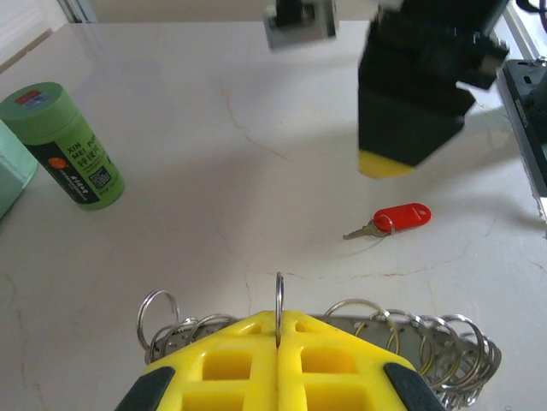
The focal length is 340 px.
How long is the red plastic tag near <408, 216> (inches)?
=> It's 1.9 inches long.
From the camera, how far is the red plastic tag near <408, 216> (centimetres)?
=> Roughly 27.5 centimetres from the viewpoint.
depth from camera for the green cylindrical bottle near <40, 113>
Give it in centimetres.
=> The green cylindrical bottle near <40, 113> sits about 24.6 centimetres away.
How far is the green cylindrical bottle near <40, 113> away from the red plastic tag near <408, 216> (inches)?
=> My estimate is 11.6 inches.
